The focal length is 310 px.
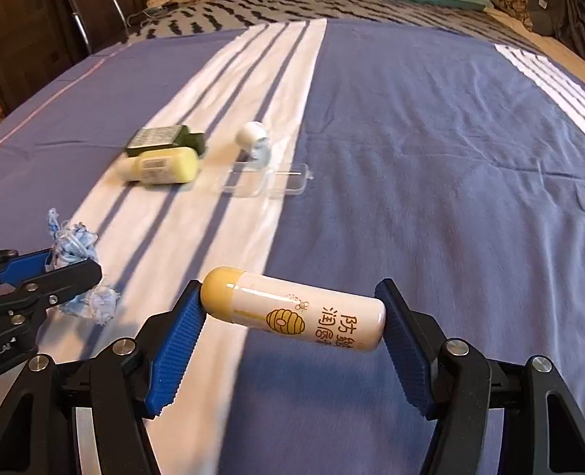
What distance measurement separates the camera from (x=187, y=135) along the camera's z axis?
27.6 centimetres

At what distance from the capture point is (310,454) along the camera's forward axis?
123 millimetres

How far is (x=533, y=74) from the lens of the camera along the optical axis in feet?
1.513

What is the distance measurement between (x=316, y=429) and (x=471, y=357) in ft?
0.301

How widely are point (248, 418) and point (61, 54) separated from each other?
1766 millimetres

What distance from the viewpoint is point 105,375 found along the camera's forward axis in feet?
0.209

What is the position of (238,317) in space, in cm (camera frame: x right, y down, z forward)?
(-1.9, 2.8, 10.7)

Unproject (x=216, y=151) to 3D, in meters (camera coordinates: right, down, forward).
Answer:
(-0.074, -0.083, 0.291)

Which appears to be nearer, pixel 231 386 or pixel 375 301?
pixel 375 301

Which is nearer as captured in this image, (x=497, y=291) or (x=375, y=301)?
(x=375, y=301)

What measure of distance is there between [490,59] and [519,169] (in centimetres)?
43.6

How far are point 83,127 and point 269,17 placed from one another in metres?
0.702

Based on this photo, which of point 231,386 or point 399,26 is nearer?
point 231,386

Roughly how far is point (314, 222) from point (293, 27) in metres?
0.624

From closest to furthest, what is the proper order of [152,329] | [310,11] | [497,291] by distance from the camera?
[152,329]
[497,291]
[310,11]

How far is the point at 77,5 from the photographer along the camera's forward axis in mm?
934

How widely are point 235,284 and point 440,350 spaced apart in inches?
2.77

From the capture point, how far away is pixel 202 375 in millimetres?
151

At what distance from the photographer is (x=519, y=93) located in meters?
0.383

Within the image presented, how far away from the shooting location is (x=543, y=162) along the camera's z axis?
26.3 centimetres

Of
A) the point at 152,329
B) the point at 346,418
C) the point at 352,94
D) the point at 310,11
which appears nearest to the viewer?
the point at 152,329

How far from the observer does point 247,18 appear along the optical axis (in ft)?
2.638

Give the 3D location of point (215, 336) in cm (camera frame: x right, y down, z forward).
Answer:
(-4.2, 5.5, 16.5)
